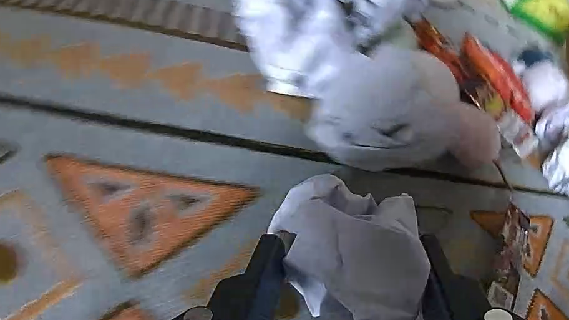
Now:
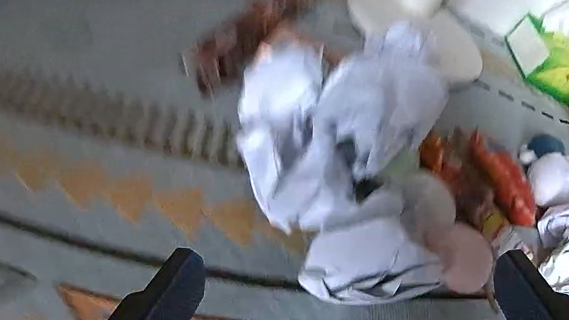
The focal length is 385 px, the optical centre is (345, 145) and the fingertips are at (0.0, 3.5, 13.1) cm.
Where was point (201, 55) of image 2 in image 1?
out of view
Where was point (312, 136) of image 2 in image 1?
[314, 3]
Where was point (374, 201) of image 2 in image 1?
[383, 51]
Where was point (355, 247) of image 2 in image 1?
[369, 88]
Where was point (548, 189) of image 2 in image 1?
[542, 94]
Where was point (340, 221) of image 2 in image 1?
[350, 70]
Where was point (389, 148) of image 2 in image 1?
[393, 9]
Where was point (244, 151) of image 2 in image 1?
[245, 24]
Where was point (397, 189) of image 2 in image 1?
[402, 51]
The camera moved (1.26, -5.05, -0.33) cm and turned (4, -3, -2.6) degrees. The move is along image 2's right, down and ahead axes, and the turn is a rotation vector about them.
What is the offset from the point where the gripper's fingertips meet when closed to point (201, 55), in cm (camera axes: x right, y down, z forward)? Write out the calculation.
Same point in image 1: out of view, so can't triangulate
Depth by eye: about 20.7 cm
Right of the camera: about -8.4 cm
Down from the camera: about -5.2 cm
Offset = (right, down, depth) - fingertips = (-8.4, -5.2, 20.7) - (0.0, 3.5, 13.1) = (-8.4, -8.7, 7.6) cm
Between the fingers? no
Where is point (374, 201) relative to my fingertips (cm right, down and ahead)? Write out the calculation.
Same point in image 1: (383, 51)
Lens distortion: small
Corrected for the turn = (383, 51) rotated by (-4, 3, 2.6) degrees = (406, 81)
Shift in y = 81 - 201 = -120 px
Pixels from centre = 81 - 145 = -64 px
Depth = (focal length * move down - pixels from centre * move ahead) / shift = (385 * (-5.05) - (-64) * (-0.33)) / (-120) = (-1944.25 - 21.12) / (-120) = -1965.37 / (-120) = 16.4 cm
Right of the camera = (x - centre x) * depth / focal length = (374 - 345) * 16.4 / 385 = 1.2 cm
Down from the camera = (y - centre y) * depth / focal length = (201 - 145) * 16.4 / 385 = 2.4 cm
Offset = (right, down, depth) - fingertips = (1.2, 2.4, 16.4) - (0.0, 3.5, 13.1) = (1.2, -1.1, 3.3) cm
Between the fingers? no
